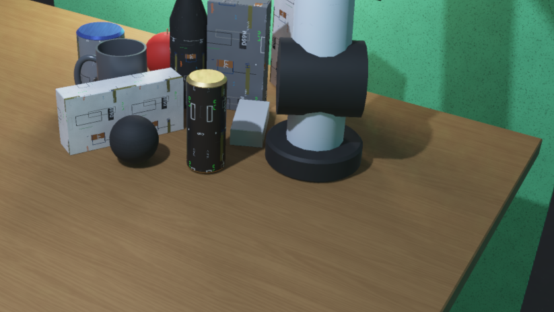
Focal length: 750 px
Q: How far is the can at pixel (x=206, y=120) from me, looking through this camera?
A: around 96.9 centimeters
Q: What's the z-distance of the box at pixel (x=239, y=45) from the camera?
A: around 113.4 centimeters
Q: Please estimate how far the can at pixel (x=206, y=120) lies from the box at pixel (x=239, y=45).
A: around 20.8 centimeters
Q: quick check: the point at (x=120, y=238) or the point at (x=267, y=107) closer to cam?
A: the point at (x=120, y=238)
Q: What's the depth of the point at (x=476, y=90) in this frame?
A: around 149.2 centimeters
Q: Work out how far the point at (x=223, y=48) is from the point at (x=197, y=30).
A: around 4.8 centimeters
